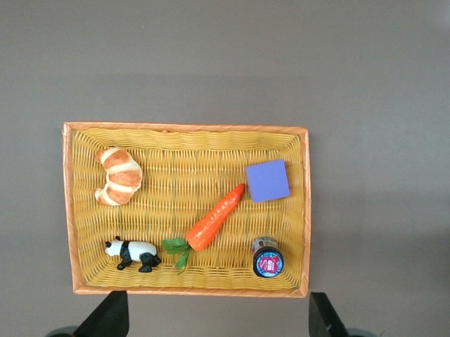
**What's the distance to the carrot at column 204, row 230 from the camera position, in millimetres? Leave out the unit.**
527

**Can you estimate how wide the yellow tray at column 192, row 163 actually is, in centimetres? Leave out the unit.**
27.5

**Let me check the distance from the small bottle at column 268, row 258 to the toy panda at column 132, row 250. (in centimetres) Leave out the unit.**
23.6

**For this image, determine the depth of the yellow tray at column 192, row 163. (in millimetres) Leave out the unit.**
553

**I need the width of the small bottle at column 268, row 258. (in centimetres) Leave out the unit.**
4.4

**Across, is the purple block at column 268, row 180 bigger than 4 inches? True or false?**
false

